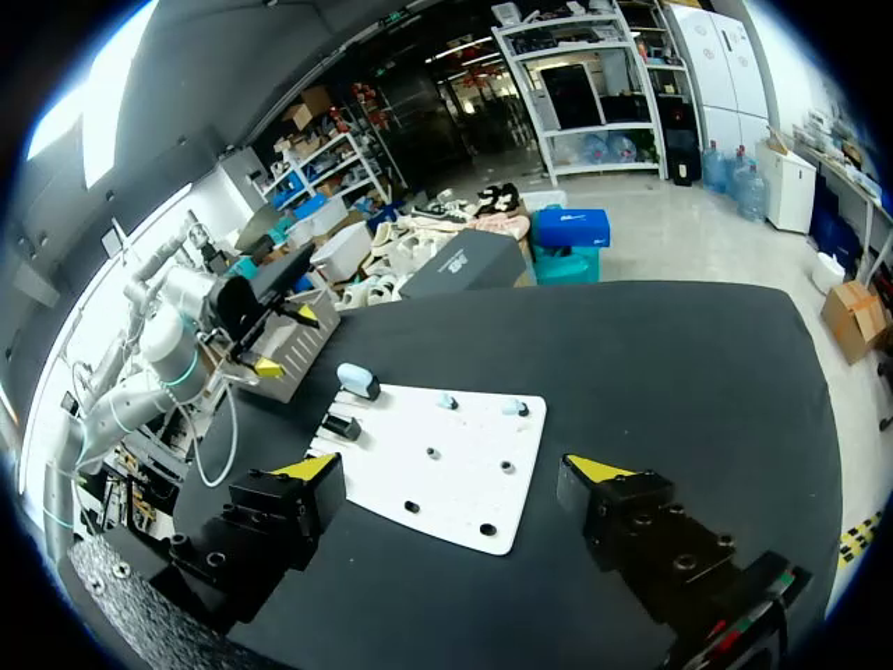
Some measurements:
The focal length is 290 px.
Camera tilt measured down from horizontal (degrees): 39 degrees
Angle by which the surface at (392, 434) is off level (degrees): 1 degree
